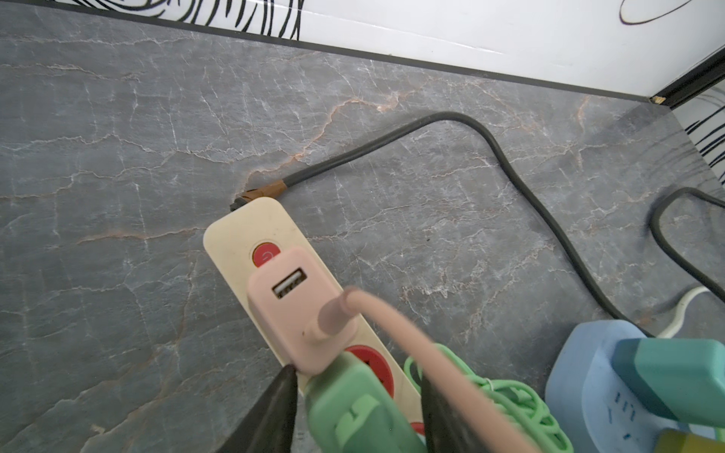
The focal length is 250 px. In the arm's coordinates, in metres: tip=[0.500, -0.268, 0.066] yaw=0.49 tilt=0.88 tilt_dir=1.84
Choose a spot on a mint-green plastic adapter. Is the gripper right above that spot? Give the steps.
Mint-green plastic adapter: pixel (353, 416)
Where the gripper would land: (359, 372)
Offset right in the picture: about -0.005 m
Offset up in the picture: about -0.011 m
Picture right, in the arm's axes = (cos(yaw), sin(yaw)) = (cos(0.49), sin(0.49)) = (0.882, 0.471)
Picture up, in the arm's axes = (-sin(yaw), cos(yaw)) = (-0.471, 0.882)
Move = offset right * picture right + offset up * picture up = -0.005 * (0.882, 0.471) + (-0.011) * (-0.471, 0.882) = (0.001, -0.012) m
Goal = tip + move = (0.500, -0.268) + (0.001, -0.012) = (0.501, -0.280) m
Distance to move = sqrt(0.001^2 + (-0.012)^2) = 0.012 m
Lined up (within 0.02 m)? 0.012 < 0.02, so yes
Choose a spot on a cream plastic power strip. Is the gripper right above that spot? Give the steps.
Cream plastic power strip: pixel (251, 228)
Where the gripper would land: (359, 372)
Offset right in the picture: about -0.051 m
Offset up in the picture: about 0.062 m
Picture right, in the arm's axes = (cos(yaw), sin(yaw)) = (cos(0.49), sin(0.49)) = (0.882, 0.471)
Picture up, in the arm's axes = (-sin(yaw), cos(yaw)) = (-0.471, 0.882)
Move = offset right * picture right + offset up * picture up = -0.051 * (0.882, 0.471) + 0.062 * (-0.471, 0.882) = (-0.074, 0.031) m
Goal = tip + move = (0.500, -0.268) + (-0.074, 0.031) = (0.426, -0.237) m
Distance to move = sqrt((-0.074)^2 + 0.031^2) = 0.080 m
Lined up (within 0.02 m)? 0.080 >= 0.02, so no
